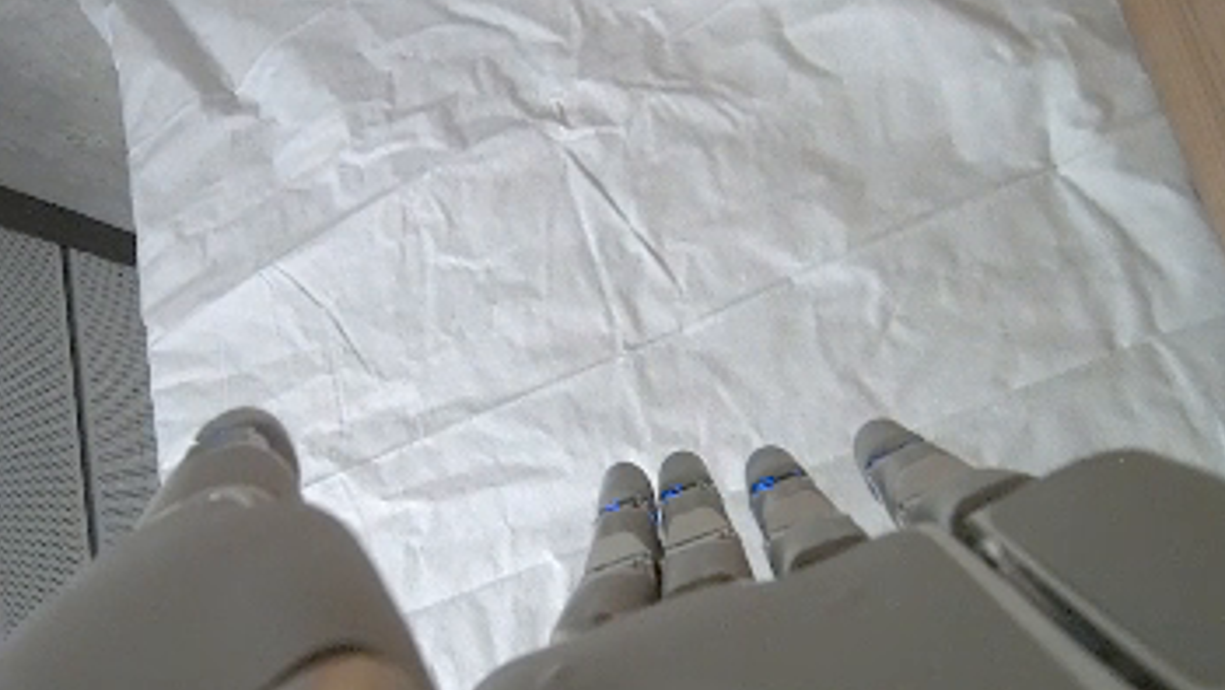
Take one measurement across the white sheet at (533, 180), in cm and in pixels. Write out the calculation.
True span ≈ 83.3 cm
Edge pixels: (143, 266), (1131, 51)
Apparent span = sqrt((1131 - 143)^2 + (266 - 51)^2) = 1011 px
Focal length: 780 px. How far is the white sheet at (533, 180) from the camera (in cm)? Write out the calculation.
Distance = focal length * true span / apparent span = 780 * 83.3 / 1011 = 64.3 cm
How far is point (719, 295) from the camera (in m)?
0.558
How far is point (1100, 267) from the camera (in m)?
0.476
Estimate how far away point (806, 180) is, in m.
0.546
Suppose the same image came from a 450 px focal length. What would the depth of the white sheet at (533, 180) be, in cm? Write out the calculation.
Distance = focal length * true span / apparent span = 450 * 83.3 / 1011 = 37.1 cm
